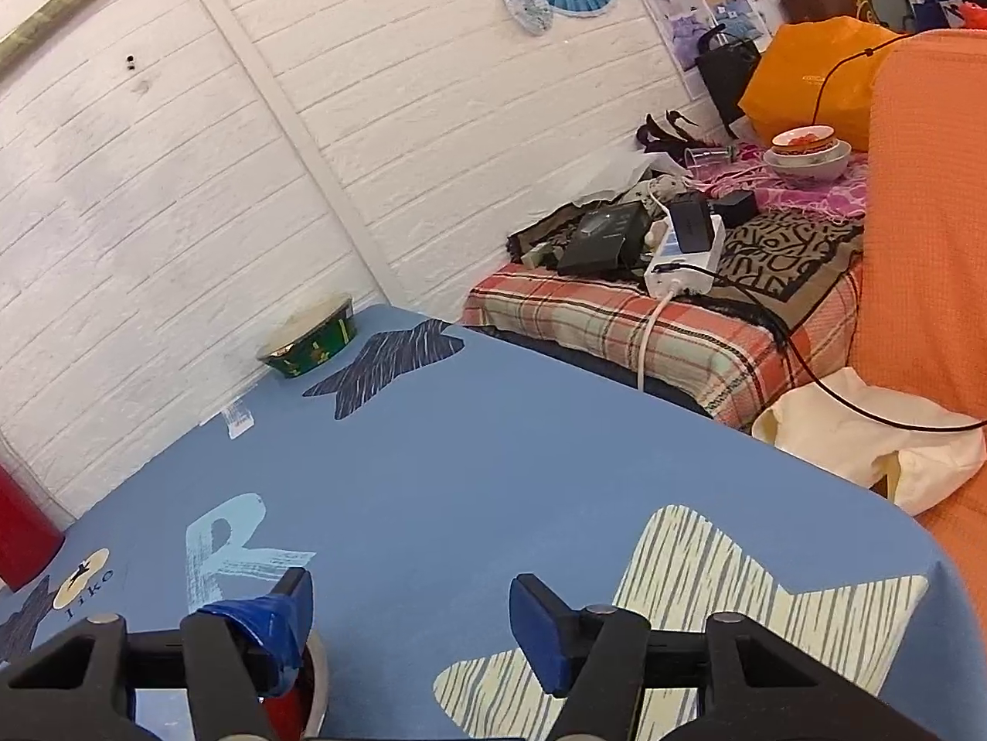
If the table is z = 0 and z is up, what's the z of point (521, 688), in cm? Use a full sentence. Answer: Relative to the table, the height of point (521, 688) is 0.0 centimeters.
